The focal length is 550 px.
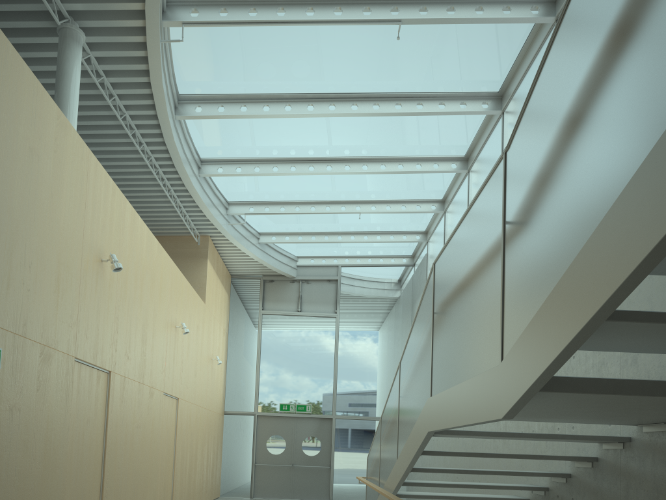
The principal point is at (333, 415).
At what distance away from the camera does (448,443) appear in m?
9.84

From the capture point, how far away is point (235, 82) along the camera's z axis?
7126mm

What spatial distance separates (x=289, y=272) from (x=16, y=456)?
10547 millimetres

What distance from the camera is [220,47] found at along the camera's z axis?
6.47 metres

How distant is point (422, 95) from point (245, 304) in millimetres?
7690

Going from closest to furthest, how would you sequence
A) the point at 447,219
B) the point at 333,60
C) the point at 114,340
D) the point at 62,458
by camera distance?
1. the point at 62,458
2. the point at 114,340
3. the point at 333,60
4. the point at 447,219

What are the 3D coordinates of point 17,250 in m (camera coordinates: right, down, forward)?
(-2.41, -1.26, 4.22)

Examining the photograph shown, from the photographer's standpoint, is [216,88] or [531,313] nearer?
[531,313]

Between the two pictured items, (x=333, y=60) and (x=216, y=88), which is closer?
(x=333, y=60)

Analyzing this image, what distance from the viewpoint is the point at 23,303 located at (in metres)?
4.32

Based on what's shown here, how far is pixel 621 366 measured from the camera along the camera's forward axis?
433cm

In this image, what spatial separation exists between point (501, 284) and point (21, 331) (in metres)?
3.67

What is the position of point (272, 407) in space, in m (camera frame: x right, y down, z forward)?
(-1.55, -0.20, 14.06)

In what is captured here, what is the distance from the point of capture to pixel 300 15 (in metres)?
5.81

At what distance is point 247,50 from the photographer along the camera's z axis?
6537mm

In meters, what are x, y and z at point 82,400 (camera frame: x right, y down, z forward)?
(-2.52, -0.16, 5.57)

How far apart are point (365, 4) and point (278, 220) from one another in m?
6.16

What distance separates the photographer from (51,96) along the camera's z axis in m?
6.60

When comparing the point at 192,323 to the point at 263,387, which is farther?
the point at 263,387

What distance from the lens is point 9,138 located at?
405 cm

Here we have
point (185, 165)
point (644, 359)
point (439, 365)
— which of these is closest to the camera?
point (439, 365)

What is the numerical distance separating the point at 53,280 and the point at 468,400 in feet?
12.5

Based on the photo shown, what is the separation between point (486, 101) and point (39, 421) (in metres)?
6.99
